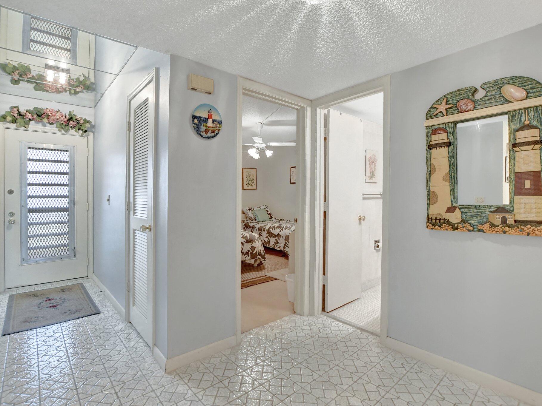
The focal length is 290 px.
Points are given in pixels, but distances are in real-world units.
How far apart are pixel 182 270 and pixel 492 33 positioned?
7.89 ft

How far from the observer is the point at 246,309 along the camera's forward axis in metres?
3.01

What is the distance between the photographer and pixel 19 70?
2.82 m

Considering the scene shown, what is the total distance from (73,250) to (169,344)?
9.12 ft

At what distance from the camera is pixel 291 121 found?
4.30m

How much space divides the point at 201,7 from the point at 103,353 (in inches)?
94.3

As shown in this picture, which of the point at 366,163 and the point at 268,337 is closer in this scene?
the point at 268,337

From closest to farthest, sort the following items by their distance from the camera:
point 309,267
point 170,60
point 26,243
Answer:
point 170,60 < point 309,267 < point 26,243

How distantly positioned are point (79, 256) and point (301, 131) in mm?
3424

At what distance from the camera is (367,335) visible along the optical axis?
99.4 inches

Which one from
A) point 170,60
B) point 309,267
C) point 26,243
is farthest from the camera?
point 26,243

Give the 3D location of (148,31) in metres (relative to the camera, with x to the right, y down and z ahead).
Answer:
(-0.73, -1.01, 1.67)

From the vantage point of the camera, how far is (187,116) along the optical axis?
6.53 feet

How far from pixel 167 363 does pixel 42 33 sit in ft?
10.1

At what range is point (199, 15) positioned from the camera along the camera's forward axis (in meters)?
1.53

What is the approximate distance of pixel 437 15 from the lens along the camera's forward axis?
1552 mm

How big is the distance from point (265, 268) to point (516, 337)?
335 centimetres

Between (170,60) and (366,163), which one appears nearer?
(170,60)

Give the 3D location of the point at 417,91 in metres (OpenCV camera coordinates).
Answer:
(1.05, -0.81, 2.14)

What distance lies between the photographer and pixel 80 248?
3866 millimetres

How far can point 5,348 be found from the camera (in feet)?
6.99

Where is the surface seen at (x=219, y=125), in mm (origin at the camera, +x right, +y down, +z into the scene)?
(-388, -586, 2160)

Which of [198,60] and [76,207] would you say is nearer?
[198,60]
